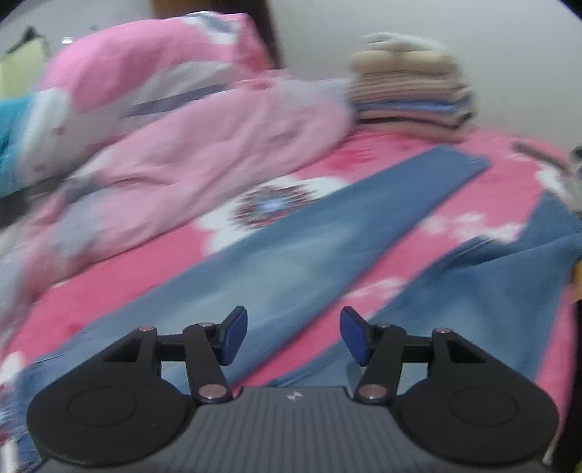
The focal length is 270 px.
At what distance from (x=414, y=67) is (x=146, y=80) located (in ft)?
1.912

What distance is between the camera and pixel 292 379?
198 mm

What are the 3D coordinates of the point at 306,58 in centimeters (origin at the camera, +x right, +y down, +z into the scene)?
(9.3, -134.2, 157.0)

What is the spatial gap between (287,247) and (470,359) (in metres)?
0.271

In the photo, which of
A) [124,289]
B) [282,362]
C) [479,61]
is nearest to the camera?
[282,362]

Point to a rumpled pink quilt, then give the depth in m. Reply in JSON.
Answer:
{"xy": [175, 146], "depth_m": 0.481}

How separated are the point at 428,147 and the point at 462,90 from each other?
0.674 feet

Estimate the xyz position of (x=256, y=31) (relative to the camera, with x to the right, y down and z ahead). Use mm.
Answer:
(-295, -1760, 1662)

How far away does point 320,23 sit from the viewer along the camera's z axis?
1313mm

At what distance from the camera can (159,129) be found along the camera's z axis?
47.9 cm

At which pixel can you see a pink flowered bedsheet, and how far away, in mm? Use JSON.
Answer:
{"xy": [130, 274], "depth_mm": 359}

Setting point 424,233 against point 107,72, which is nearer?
point 424,233

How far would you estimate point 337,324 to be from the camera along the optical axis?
0.234m

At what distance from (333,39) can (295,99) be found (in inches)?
50.34

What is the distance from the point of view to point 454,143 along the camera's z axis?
0.508 meters

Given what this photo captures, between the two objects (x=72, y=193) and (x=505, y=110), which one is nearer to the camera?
(x=72, y=193)

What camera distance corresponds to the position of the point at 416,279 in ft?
0.804

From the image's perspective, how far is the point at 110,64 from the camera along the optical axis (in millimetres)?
377

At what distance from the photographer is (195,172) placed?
1.550 ft
